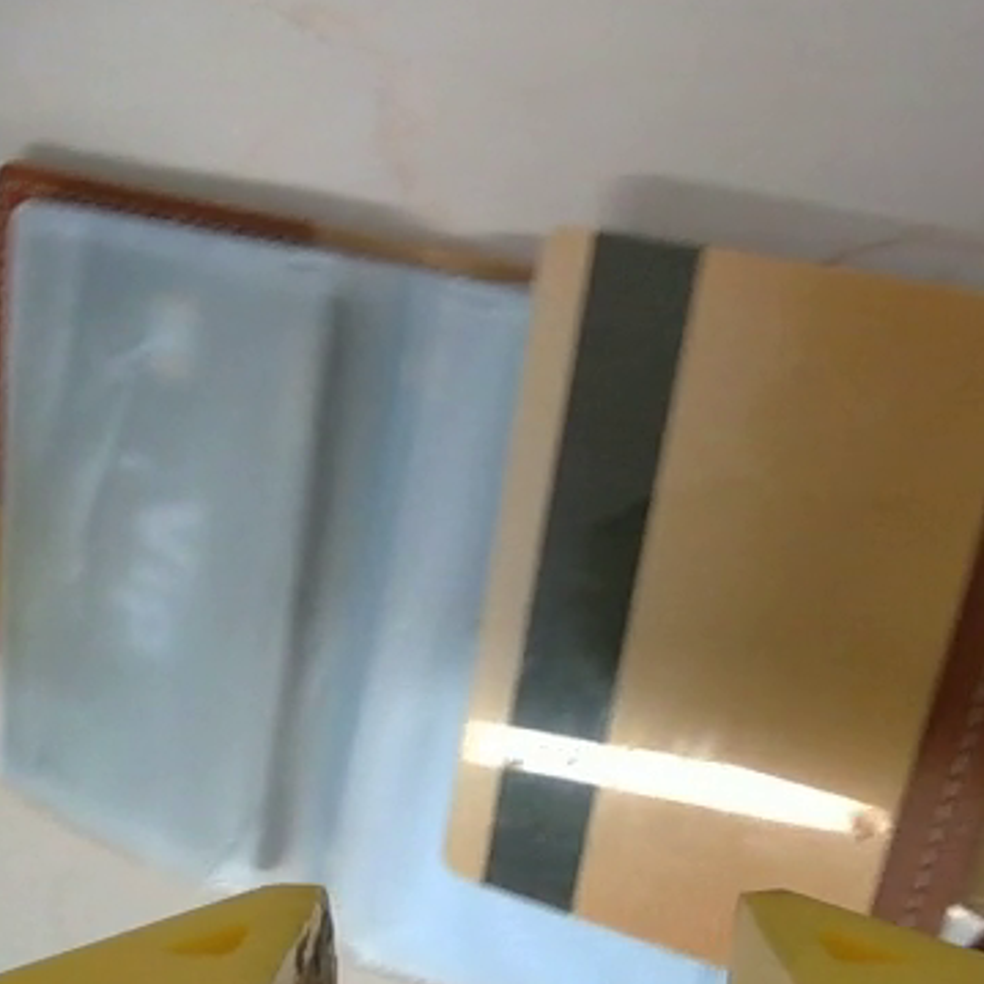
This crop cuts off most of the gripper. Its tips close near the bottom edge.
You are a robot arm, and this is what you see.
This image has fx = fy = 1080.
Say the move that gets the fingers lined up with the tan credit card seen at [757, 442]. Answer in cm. Correction is 2.5 centimeters to the right and 2.9 centimeters up.
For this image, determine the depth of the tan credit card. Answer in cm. I'd estimate 12.0 centimeters.
